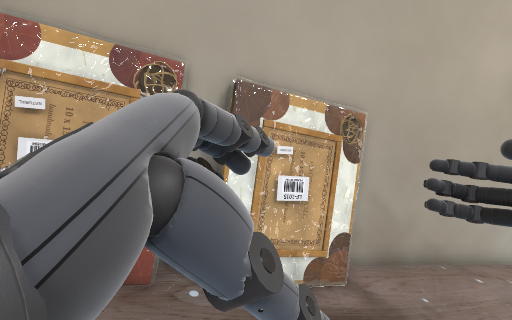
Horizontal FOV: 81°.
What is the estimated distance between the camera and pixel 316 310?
12.8cm

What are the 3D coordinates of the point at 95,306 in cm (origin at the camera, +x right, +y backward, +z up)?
(-3.4, -6.4, -3.1)

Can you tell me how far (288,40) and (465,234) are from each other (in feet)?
1.658

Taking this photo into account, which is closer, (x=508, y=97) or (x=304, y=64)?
(x=304, y=64)

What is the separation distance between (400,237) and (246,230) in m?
0.484

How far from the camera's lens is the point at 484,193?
33.4 centimetres

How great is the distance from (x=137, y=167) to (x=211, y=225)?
27mm

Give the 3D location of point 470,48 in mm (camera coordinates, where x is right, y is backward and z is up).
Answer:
(332, -466, 173)

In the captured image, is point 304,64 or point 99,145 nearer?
point 99,145

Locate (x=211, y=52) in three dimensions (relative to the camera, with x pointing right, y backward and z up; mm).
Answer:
(-48, -322, 115)

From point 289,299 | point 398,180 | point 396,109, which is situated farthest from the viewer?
point 398,180

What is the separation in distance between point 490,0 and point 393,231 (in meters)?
0.385

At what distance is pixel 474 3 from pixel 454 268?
44.8 centimetres

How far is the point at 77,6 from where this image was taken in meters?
0.270

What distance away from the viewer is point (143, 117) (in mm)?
95

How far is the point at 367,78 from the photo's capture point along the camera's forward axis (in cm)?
40.6

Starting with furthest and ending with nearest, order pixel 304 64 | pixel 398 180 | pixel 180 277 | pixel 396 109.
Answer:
pixel 398 180
pixel 396 109
pixel 304 64
pixel 180 277

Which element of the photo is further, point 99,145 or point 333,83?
point 333,83

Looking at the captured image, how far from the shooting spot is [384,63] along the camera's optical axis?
411mm

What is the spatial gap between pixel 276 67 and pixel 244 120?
19.8cm

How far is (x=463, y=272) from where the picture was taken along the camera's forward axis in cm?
54.5

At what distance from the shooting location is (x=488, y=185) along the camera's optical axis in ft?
1.847

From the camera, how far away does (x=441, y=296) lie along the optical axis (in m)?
0.433
